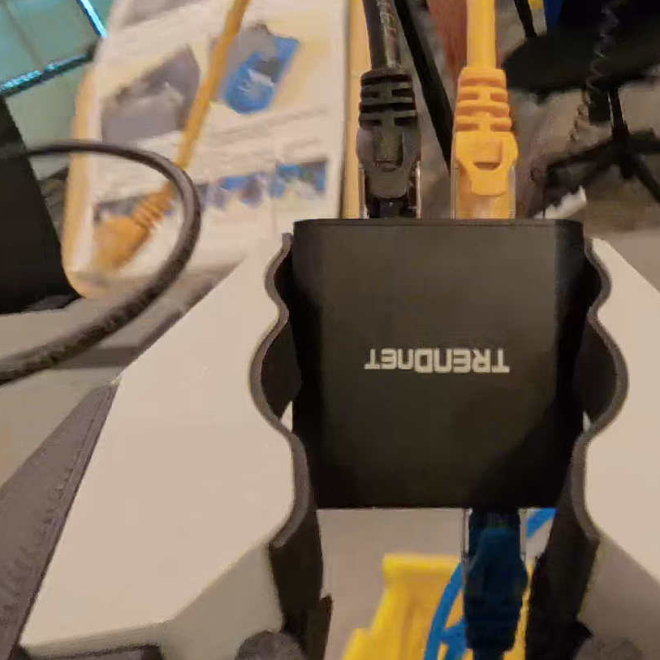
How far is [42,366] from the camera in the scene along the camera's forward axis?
0.246m

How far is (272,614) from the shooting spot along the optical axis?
0.075 m

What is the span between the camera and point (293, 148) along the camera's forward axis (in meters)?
0.492

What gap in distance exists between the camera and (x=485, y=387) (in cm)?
11.1

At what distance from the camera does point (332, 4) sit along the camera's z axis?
48.4 cm

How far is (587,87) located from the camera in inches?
60.17

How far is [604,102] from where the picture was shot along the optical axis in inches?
70.70

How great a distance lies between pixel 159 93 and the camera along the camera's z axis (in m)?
0.589

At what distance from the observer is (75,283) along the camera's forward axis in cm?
62.6

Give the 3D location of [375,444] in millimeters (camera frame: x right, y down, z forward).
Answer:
(9, 20, 115)
